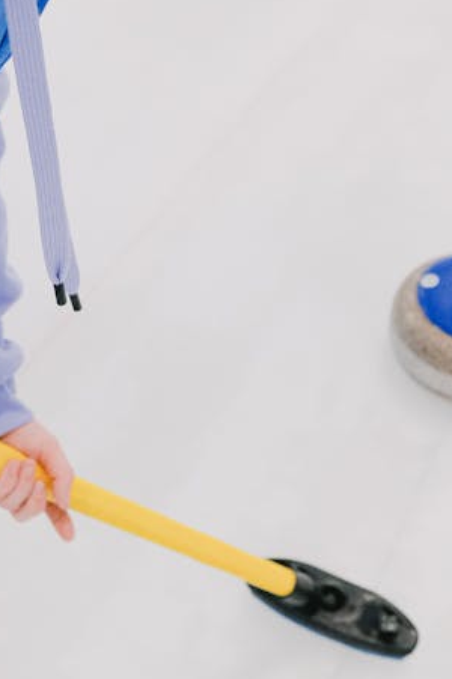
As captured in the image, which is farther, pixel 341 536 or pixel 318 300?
pixel 318 300

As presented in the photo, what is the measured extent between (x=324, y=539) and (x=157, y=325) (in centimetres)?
38

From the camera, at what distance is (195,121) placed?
71.1 inches

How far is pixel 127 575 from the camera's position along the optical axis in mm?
1259

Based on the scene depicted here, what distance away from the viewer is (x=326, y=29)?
79.4 inches

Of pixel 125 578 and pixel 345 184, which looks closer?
pixel 125 578

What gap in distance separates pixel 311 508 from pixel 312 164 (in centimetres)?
63

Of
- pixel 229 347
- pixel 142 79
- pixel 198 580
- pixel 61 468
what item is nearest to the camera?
pixel 61 468

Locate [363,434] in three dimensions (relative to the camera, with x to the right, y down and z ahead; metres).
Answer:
(0.17, 0.11, 1.39)

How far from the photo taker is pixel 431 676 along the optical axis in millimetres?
1184

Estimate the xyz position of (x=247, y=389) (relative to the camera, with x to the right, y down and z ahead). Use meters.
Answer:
(0.03, 0.06, 1.44)

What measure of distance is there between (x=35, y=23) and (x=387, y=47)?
4.57 feet

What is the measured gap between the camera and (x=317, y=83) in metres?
1.89

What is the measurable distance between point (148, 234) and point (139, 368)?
25cm

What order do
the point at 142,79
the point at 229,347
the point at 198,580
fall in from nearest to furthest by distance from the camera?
the point at 198,580 → the point at 229,347 → the point at 142,79

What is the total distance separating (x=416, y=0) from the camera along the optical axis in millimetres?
2101

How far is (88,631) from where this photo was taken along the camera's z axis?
1.21 metres

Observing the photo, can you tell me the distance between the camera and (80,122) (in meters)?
1.80

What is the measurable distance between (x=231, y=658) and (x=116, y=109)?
3.14 feet

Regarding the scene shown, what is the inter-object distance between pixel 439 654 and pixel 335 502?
0.69ft

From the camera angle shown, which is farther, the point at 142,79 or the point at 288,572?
the point at 142,79

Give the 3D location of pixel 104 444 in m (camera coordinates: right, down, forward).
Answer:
(-0.14, 0.12, 1.37)

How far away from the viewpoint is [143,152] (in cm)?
175
